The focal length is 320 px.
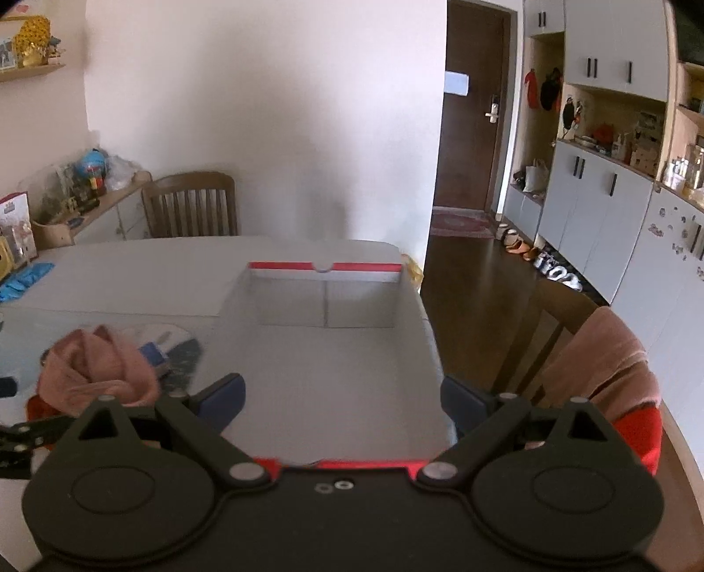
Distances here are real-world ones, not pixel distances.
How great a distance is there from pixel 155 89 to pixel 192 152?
1.172ft

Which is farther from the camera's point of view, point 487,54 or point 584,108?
point 487,54

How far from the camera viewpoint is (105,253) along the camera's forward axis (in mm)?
694

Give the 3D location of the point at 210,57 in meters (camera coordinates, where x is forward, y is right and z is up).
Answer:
(0.964, -0.542, 0.979)

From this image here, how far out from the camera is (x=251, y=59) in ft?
3.25

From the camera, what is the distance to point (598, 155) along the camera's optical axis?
4.726 ft

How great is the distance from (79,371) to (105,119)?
1432 millimetres

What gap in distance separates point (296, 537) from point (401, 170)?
140.8cm

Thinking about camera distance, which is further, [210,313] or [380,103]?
[380,103]

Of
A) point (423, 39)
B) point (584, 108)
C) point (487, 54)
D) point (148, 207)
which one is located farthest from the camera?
point (487, 54)

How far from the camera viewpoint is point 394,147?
4.058 ft

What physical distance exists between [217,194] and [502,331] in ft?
5.05

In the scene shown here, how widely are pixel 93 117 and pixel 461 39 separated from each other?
2.82 metres

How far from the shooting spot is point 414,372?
342mm

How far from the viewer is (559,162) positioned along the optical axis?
6.124 feet

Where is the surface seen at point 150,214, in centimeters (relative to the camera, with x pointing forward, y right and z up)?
(124.1, -87.2, 39.3)

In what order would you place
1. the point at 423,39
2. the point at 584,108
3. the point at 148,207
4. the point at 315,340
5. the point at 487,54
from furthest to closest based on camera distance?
the point at 487,54, the point at 584,108, the point at 148,207, the point at 423,39, the point at 315,340

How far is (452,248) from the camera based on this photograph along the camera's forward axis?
2.38 m

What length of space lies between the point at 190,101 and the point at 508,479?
1.50m

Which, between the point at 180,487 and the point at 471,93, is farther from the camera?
the point at 471,93

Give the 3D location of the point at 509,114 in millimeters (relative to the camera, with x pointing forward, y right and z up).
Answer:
(2324, 1455, 1675)

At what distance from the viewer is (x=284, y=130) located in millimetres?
1180

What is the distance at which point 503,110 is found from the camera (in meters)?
2.39
